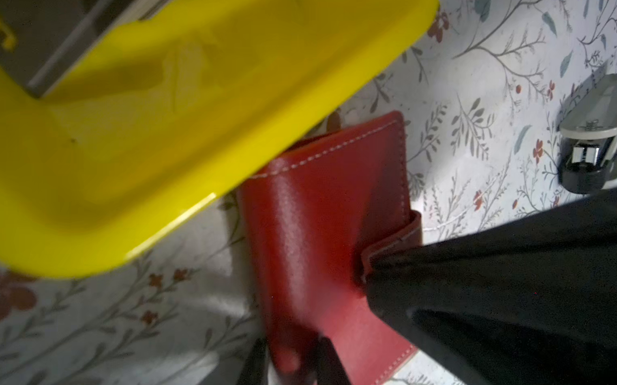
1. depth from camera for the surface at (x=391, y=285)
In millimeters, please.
85 mm
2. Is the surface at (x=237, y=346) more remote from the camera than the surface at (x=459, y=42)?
no
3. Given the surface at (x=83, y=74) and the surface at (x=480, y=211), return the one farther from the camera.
the surface at (x=480, y=211)
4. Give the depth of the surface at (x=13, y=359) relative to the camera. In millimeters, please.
57 mm
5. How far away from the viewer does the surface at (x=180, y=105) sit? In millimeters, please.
72 mm
